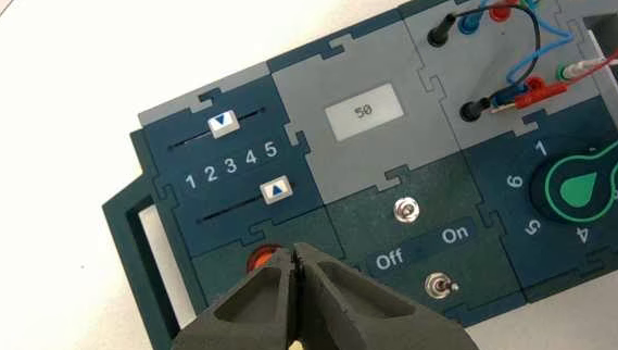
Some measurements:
**Need depth of the point at (444, 225) from the camera. Reply in plain English.**
The scene depth at the point at (444, 225) is 33.5 cm.

**Which of the point at (109, 85) and the point at (189, 272) is at the greater distance from the camera? Reply in plain English.**
Measured from the camera, the farther of the point at (109, 85) and the point at (189, 272) is the point at (109, 85).

**Is the point at (504, 132) nearer to the camera than the point at (70, 154), or the other way round? Reply in plain English.**
Of the point at (70, 154) and the point at (504, 132), the lower depth value goes to the point at (504, 132).

**Depth difference? the point at (612, 292) vs. the point at (529, 63). Reply in plain English.**
In this image, the point at (612, 292) is behind the point at (529, 63) by roughly 8.0 cm.

